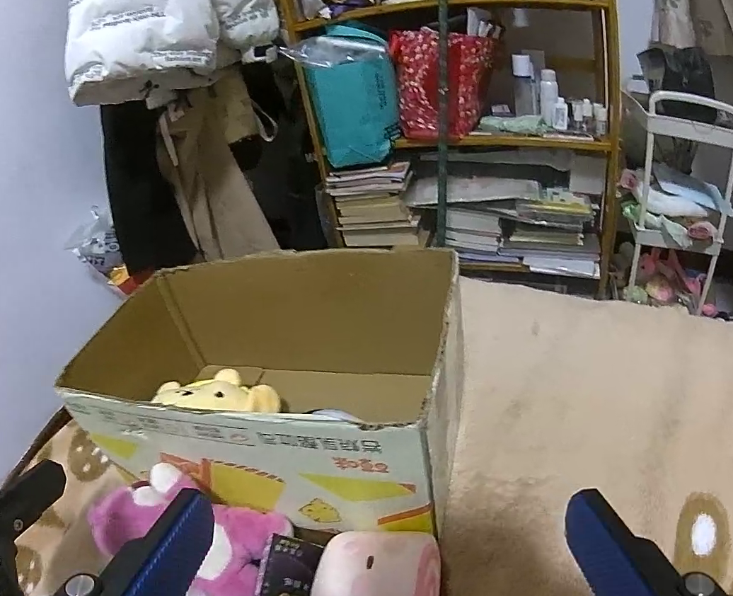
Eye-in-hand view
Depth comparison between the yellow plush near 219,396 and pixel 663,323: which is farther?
pixel 663,323
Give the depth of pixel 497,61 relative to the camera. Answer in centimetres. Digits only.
88.3
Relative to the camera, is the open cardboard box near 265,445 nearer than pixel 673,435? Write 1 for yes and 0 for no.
1
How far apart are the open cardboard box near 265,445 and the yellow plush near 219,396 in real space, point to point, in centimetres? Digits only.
12.2
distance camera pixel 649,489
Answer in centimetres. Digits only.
21.2
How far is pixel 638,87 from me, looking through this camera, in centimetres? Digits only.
78.7
